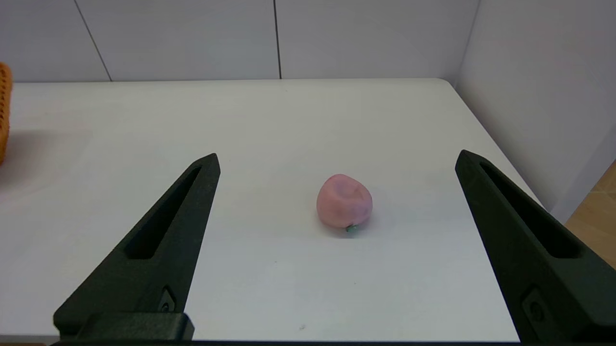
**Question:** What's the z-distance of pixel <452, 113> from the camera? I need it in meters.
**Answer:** 0.555 m

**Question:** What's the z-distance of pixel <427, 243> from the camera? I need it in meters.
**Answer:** 0.326 m

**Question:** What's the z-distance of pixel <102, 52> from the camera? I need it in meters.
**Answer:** 0.671 m

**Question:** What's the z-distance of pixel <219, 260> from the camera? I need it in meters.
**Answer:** 0.318 m

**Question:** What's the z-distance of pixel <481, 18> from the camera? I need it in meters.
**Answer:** 0.586 m

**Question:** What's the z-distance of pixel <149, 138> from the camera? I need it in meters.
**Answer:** 0.511 m

